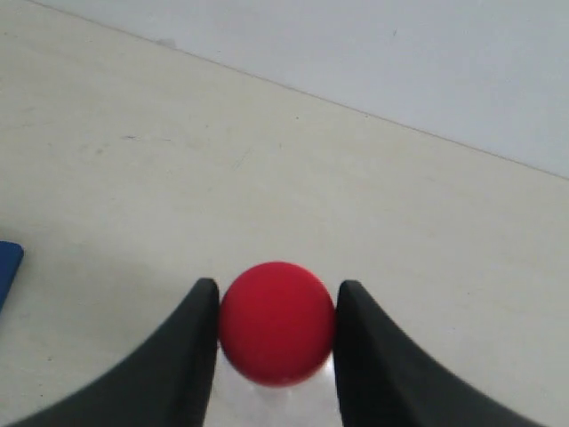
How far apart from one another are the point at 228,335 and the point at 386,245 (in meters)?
0.296

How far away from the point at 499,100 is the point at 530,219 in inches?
4.68

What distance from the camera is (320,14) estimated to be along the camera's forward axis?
14.77 inches

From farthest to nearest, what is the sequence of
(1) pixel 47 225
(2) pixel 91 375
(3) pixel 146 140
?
(3) pixel 146 140 > (1) pixel 47 225 > (2) pixel 91 375

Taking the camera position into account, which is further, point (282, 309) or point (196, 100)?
point (196, 100)

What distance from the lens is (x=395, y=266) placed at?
377mm

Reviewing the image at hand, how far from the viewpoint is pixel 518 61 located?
0.357 metres

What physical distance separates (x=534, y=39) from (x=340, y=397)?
33.4cm

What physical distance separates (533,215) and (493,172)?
0.181 feet

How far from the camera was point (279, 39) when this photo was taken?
0.411 m

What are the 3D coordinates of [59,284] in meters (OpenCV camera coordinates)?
(-0.167, 0.066, 0.329)

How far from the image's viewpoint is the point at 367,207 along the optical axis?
401mm

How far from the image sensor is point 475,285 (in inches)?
14.93

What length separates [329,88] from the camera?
1.457 feet

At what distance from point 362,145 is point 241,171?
125mm

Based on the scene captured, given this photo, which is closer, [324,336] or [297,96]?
[324,336]

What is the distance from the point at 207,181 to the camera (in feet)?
1.280

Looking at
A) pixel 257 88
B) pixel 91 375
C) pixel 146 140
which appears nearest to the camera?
pixel 91 375

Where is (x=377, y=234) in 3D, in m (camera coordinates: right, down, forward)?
(0.084, 0.035, 0.390)

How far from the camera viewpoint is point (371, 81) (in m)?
0.420

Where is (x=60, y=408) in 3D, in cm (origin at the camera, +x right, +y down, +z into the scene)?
(-3.1, 3.0, 6.2)

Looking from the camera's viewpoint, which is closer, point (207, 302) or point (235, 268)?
point (207, 302)

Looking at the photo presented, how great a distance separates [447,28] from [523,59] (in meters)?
0.066
